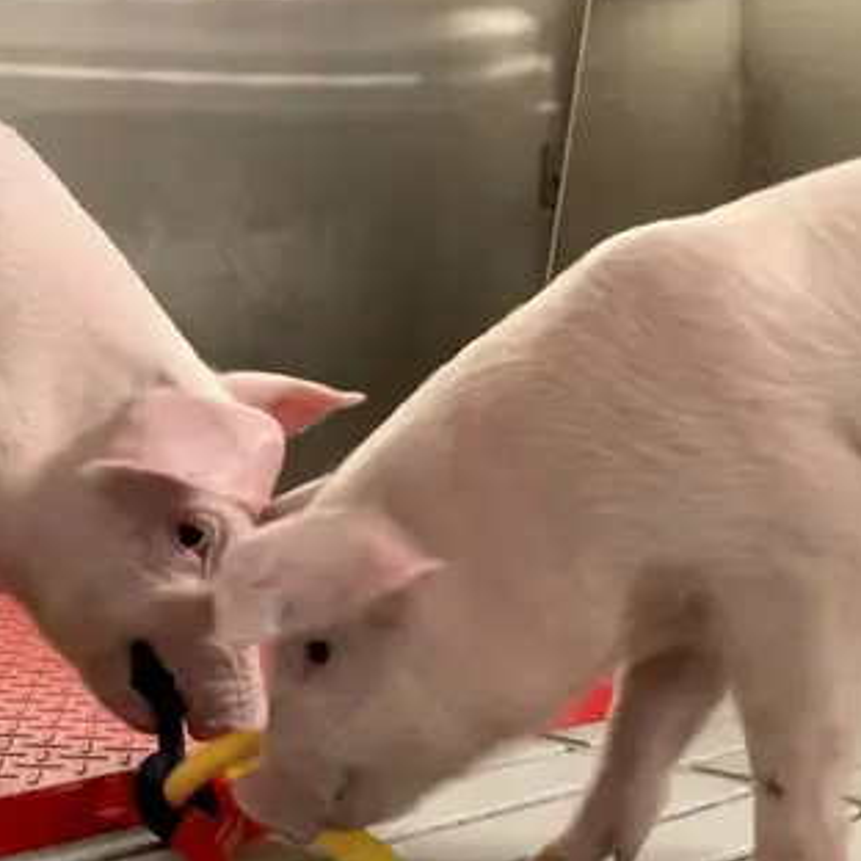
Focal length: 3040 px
the yellow plastic toy at column 244, row 763 camera range = 2.37 m.
camera range to the black plastic toy piece at column 166, row 746 = 2.44 m.
the chew toy at column 208, row 790 camera distance = 2.36 m.
3D distance between the chew toy at column 208, row 790 and the black plastic toy piece at column 166, row 746 = 0.09 m.
